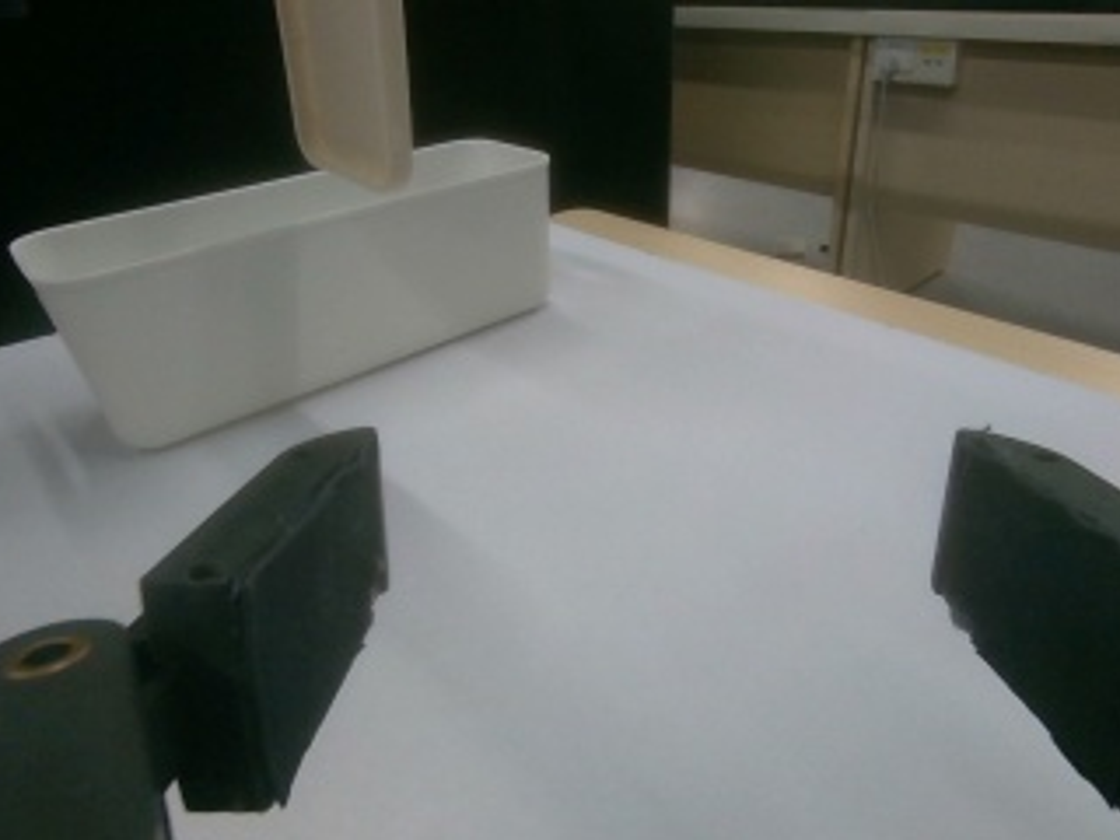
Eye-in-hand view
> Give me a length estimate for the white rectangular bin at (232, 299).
0.256 m
